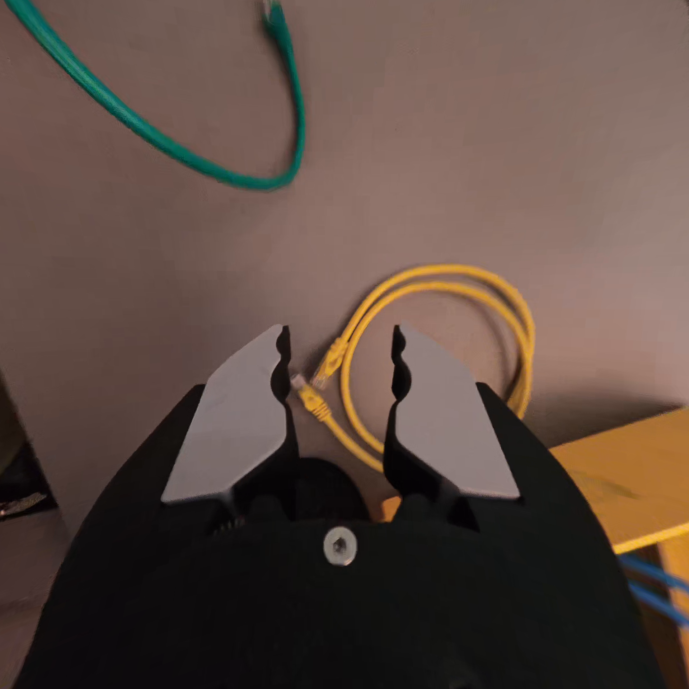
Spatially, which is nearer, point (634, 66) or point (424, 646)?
point (424, 646)

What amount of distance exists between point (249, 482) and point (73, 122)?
0.945ft

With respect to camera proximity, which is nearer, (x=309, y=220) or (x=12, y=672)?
(x=309, y=220)

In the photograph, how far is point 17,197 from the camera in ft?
0.666

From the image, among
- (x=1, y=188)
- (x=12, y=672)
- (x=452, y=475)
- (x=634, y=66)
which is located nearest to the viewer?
(x=452, y=475)

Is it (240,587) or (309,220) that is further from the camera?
(309,220)

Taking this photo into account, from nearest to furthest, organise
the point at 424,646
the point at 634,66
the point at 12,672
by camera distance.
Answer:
the point at 424,646
the point at 634,66
the point at 12,672

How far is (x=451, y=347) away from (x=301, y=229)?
146 mm

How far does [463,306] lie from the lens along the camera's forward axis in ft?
0.737

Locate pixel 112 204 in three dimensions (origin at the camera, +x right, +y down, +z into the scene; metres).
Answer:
(-0.166, -0.100, 0.207)

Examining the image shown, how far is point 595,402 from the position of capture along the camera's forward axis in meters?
0.234

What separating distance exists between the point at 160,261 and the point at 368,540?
23.2cm

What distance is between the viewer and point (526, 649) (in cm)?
4.0

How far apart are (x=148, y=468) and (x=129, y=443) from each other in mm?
191

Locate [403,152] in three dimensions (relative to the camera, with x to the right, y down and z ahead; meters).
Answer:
(0.044, -0.144, 0.217)

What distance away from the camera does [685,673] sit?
15.9 centimetres

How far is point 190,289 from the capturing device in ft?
0.698

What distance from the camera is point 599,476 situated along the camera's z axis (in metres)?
0.177

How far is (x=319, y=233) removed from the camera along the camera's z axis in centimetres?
21.6

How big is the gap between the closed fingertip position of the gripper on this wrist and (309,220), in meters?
0.114

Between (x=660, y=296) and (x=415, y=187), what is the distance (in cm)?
21.6

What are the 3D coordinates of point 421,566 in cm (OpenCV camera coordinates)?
(1.3, 3.7, 4.8)

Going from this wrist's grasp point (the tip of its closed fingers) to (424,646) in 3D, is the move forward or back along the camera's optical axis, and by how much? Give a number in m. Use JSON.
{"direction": "back", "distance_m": 0.105}

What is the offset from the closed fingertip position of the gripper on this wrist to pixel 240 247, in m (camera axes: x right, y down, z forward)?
(-0.076, -0.065, 0.068)

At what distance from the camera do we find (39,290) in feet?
0.677

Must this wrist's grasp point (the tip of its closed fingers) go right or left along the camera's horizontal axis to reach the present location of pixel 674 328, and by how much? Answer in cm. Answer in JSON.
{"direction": "right", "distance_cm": 26.8}

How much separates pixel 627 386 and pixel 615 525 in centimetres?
14.9
